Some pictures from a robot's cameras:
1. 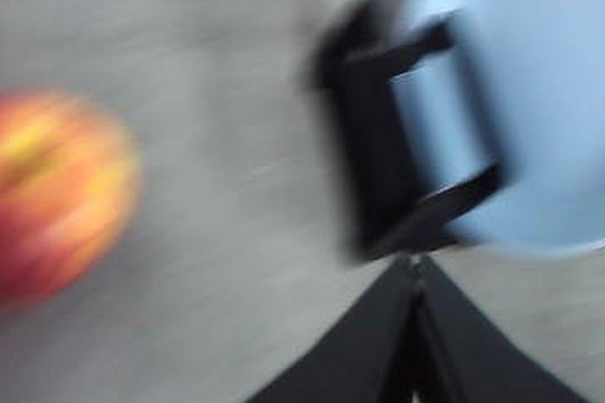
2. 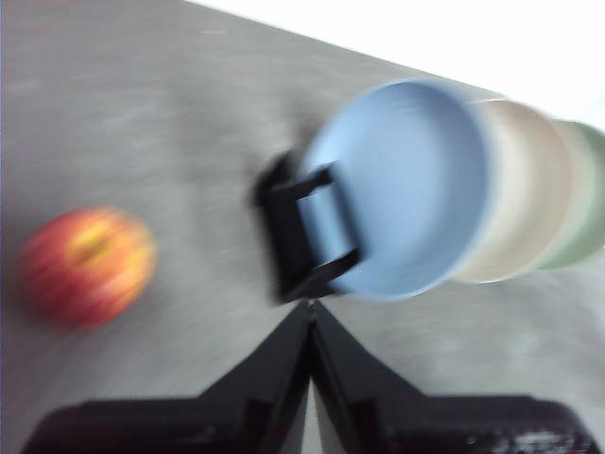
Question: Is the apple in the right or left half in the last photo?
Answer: Left

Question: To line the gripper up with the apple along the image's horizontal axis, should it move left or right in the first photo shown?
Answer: Left

